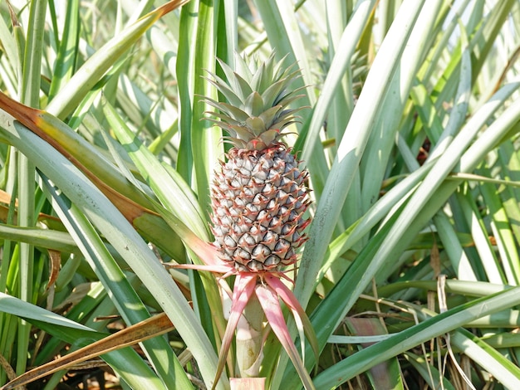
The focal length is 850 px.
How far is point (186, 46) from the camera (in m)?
1.262
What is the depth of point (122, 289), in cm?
109.0
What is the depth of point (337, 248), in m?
1.221
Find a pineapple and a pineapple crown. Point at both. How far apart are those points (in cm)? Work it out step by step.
Pineapple: at (258, 169), depth: about 100.7 cm
Pineapple crown: at (255, 101), depth: about 103.0 cm
Difference in the image plane: about 8.4 cm
Depth difference = 103.0 - 100.7 = 2.3 cm
Straight-line distance = sqrt(difference in the image plane^2 + depth difference^2) = sqrt(8.4^2 + 2.3^2) = 8.7 cm
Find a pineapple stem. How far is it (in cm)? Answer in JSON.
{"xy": [250, 338], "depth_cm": 107.6}
